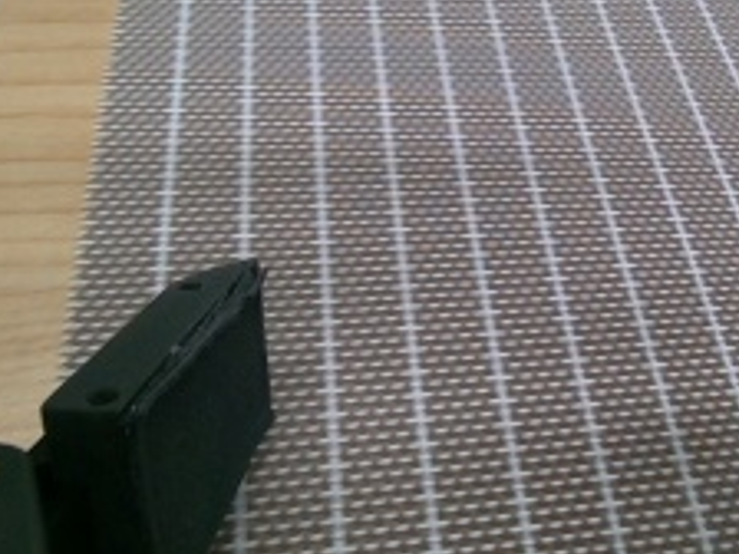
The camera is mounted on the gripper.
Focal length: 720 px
[INFO] pixel (77, 146) distance from lens: 13 cm
[INFO] viewer distance to pixel (209, 456): 8 cm
[INFO] pixel (140, 252) z distance from camera: 12 cm
[INFO] closer: pixel (559, 110) or pixel (315, 334): pixel (315, 334)
[INFO] straight-line distance pixel (315, 334) to pixel (77, 146): 6 cm
[INFO] camera-to-pixel (11, 173) distance: 13 cm
[INFO] camera range to pixel (341, 281): 12 cm
